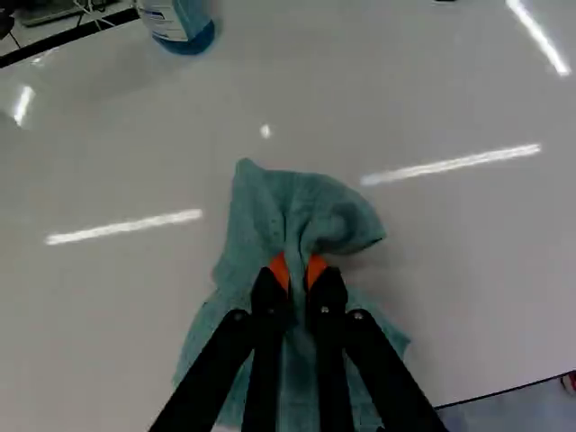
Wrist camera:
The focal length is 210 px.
Tell me if the green towel at pixel (257,220) is beyond 29 centimetres from the camera.
=> No.
Distance from camera: which is greater, point (81,19) or point (377,39)?
=> Point (81,19).
From where this photo was taken, how far away is point (350,81)?
=> About 27.1 centimetres.
What's the distance to point (521,373) from the camera position?
=> About 17.0 centimetres.
